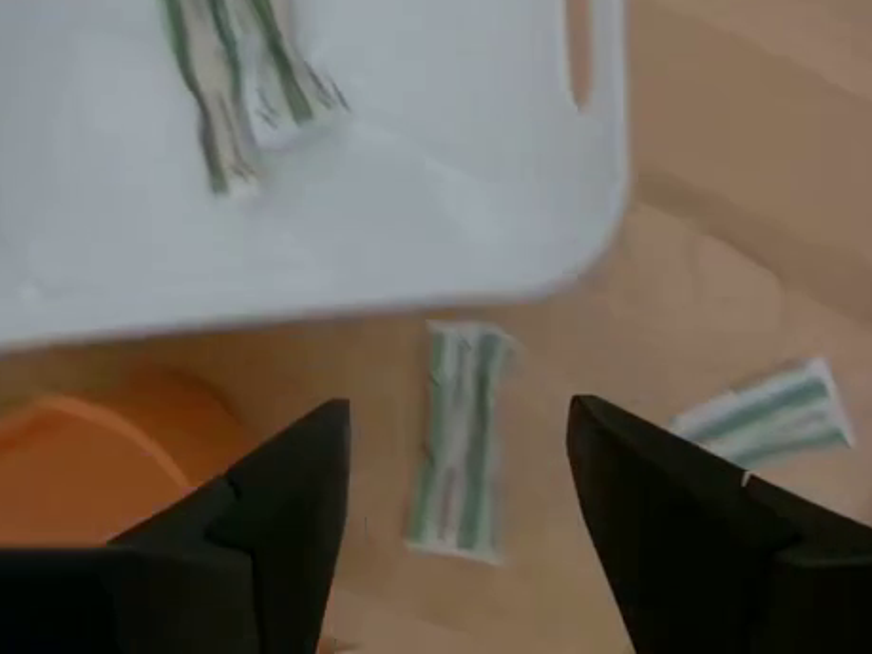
How far sideways must you move the gripper to be aligned with the white tray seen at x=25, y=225?
Answer: 14 centimetres left, more or less.
How far must the end effector move forward until its tips are level with the green-white adhesive bandage strip seen at x=453, y=523?
Answer: I'd say 9 centimetres.
In the wrist cam view, is the green-white adhesive bandage strip seen at x=453, y=523 up or down from where the gripper points, and by how much?
Answer: A correction of 10 centimetres down.
Estimate how much forward motion is left before the fingertips draw even with the white tray.
Answer: Estimated 11 centimetres.
